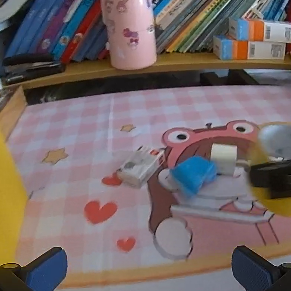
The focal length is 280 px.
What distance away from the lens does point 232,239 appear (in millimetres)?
230

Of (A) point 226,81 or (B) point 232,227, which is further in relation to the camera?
(A) point 226,81

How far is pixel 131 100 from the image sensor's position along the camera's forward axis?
47.5cm

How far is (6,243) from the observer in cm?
21.9

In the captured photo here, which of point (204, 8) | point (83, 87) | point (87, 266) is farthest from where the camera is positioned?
point (83, 87)

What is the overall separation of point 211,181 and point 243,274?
0.602 feet

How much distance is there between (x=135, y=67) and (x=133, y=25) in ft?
0.256

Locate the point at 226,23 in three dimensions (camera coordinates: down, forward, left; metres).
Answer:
(-0.255, 0.518, -0.163)

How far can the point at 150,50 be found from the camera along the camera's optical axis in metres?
0.485

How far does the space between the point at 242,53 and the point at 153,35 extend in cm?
17.6

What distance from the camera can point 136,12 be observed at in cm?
43.4

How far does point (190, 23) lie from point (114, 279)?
0.483 meters

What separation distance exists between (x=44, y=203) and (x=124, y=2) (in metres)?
0.338

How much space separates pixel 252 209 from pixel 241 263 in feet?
0.504

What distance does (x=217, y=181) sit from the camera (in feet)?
0.964

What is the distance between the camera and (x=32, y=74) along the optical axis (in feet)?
1.696

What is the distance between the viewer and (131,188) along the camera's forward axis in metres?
0.294

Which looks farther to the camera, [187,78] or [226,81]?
[226,81]

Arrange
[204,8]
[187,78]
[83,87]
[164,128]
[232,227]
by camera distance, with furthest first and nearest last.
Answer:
[187,78]
[83,87]
[204,8]
[164,128]
[232,227]

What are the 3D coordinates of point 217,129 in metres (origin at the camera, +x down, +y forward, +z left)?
(-0.023, 0.378, -0.099)

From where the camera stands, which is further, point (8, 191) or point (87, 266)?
point (8, 191)

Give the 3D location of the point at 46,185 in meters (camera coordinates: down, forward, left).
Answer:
(0.044, 0.311, 0.116)

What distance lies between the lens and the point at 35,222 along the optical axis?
0.265 meters
